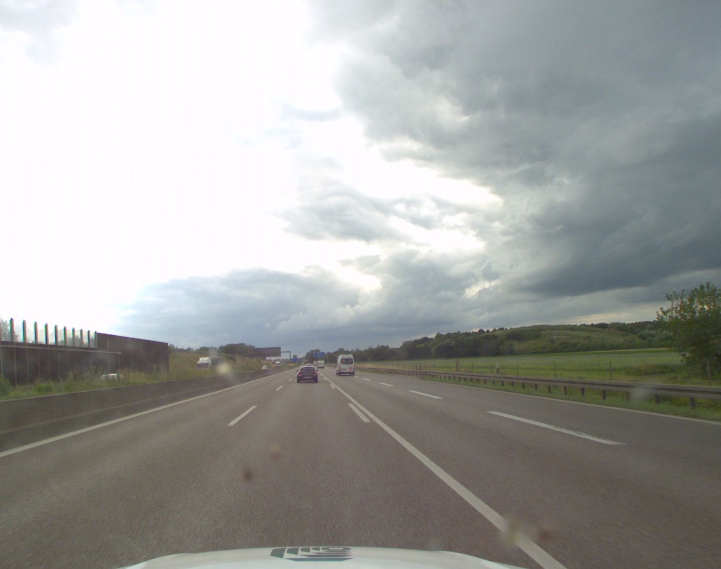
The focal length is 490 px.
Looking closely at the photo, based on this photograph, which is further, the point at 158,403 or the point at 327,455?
the point at 158,403

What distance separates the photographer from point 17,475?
6446 mm

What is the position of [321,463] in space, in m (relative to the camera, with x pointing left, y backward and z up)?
(0.62, -7.25, -2.72)

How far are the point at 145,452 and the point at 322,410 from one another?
8.27 metres

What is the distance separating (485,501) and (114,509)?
4.04 m

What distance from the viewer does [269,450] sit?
8.31 metres

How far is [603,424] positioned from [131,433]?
1097 cm

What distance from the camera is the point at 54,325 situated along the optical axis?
1961 inches

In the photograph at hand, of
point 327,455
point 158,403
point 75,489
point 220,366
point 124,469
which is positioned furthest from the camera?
point 220,366

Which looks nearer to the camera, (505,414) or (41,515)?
(41,515)

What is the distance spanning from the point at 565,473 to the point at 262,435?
19.9ft

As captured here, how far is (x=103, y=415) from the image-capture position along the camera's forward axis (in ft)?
45.5

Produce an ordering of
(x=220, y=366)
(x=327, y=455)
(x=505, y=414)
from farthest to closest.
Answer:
(x=220, y=366) → (x=505, y=414) → (x=327, y=455)

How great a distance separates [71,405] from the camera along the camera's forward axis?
40.1 ft

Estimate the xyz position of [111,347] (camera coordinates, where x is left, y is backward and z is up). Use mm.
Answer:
(34426, -63829, -8469)

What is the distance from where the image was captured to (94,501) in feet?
16.6

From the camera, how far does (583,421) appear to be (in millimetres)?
12196

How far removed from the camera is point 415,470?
6.81 metres

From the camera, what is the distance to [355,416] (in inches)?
550

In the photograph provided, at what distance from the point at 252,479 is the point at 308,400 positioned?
14.3m

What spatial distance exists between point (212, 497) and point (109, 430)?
304 inches

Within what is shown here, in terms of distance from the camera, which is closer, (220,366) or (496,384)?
(496,384)

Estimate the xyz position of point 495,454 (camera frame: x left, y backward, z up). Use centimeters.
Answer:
(-218, -810, -278)
